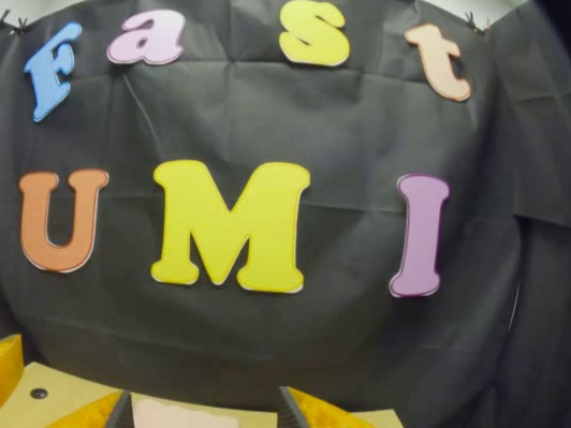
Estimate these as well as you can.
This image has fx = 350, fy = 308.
Could you estimate how far pixel 138,191 is from the camera? Report lengths in mm. 821 millimetres
how far is pixel 450,173 from pixel 150,93 in real life
Report lengths in mm. 778 millimetres
is pixel 70,37 closer than 500 millimetres to the camera no
